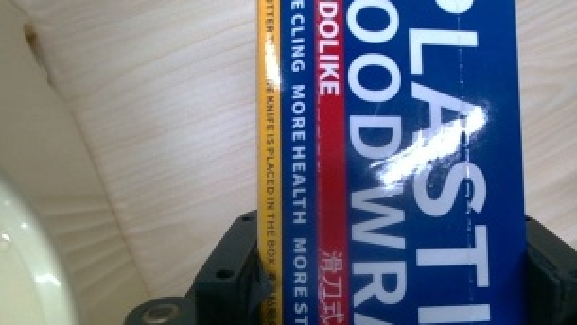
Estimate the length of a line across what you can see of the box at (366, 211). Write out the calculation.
Actual size ~ 5.4 cm
Opposite edges: (259, 213), (522, 209)
Size in the image = sqrt((522 - 259)**2 + (213 - 209)**2) = 263 px
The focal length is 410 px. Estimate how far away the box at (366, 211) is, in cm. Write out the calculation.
Depth = focal length * actual size / size in the image = 410 * 5.4 / 263 = 8.4 cm
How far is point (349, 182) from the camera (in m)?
0.084
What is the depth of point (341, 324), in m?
0.081
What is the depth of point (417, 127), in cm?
8.6
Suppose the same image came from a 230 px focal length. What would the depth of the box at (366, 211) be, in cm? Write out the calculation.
Depth = focal length * actual size / size in the image = 230 * 5.4 / 263 = 4.7 cm
